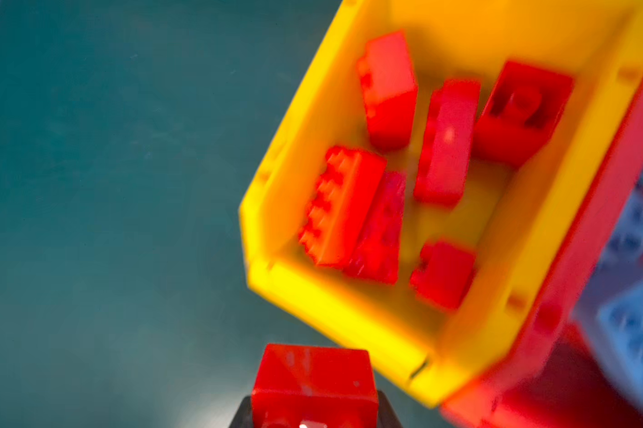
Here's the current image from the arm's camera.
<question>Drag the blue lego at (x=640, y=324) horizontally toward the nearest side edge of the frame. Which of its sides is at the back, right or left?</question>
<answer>Left</answer>
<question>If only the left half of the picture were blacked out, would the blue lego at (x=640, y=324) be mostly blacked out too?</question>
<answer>No</answer>
